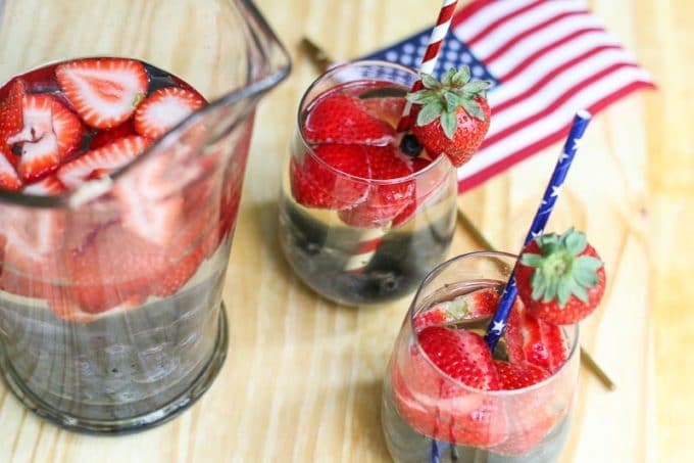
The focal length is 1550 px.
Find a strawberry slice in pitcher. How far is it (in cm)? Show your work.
Location: (102, 160)
Opposite edges: (59, 179), (149, 140)
Apparent size = √((149 - 59)² + (179 - 140)²) = 98 px
Real size ≈ 4.4 cm
Depth = focal length · real size / apparent size = 1550 · 4.4 / 98 = 69.6 cm
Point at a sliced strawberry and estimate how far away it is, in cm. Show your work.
Location: (445, 390)
Opposite edges: (418, 335), (488, 446)
Apparent size = √((488 - 418)² + (446 - 335)²) = 131 px
Real size ≈ 5.9 cm
Depth = focal length · real size / apparent size = 1550 · 5.9 / 131 = 69.8 cm
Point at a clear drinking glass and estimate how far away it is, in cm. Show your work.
Location: (363, 209)
Opposite edges: (357, 61), (367, 303)
Apparent size = √((367 - 357)² + (303 - 61)²) = 242 px
Real size ≈ 12.2 cm
Depth = focal length · real size / apparent size = 1550 · 12.2 / 242 = 78.1 cm
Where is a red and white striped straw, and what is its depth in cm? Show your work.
Location: (364, 249)
Opposite edges: (350, 271), (380, 228)
Apparent size = √((380 - 350)² + (271 - 228)²) = 52 px
Real size ≈ 2.6 cm
Depth = focal length · real size / apparent size = 1550 · 2.6 / 52 = 77.5 cm
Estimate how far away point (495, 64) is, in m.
0.941
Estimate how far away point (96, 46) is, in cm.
78.9
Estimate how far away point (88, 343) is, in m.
0.720
